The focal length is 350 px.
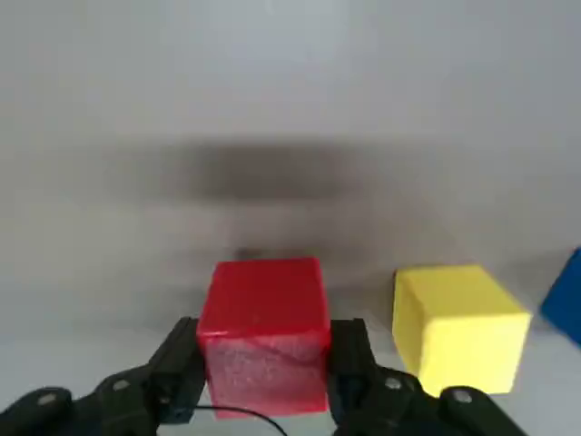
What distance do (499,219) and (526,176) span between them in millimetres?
27

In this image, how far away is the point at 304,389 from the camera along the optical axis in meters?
0.124

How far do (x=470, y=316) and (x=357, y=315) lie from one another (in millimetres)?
72

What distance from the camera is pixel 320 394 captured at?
0.125 metres

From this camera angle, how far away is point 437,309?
0.172 metres

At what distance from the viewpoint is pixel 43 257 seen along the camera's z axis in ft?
0.650

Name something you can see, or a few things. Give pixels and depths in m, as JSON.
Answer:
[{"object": "red cube", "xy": [265, 331], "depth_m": 0.117}, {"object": "yellow cube", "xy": [458, 323], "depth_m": 0.164}]

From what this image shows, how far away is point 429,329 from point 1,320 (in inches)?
9.74

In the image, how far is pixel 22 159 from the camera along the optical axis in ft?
0.582

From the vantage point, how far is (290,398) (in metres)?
0.126

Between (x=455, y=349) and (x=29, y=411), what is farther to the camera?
(x=455, y=349)

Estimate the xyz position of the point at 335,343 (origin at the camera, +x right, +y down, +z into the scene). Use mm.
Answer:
(15, 42, 122)

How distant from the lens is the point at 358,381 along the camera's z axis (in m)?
0.105

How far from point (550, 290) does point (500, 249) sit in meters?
0.046

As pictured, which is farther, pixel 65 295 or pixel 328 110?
pixel 65 295

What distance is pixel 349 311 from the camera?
219 millimetres

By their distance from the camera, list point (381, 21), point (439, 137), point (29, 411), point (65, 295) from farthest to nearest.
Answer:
point (65, 295)
point (439, 137)
point (381, 21)
point (29, 411)

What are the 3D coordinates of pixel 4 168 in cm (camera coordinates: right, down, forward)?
(-14.9, -2.7, 17.9)
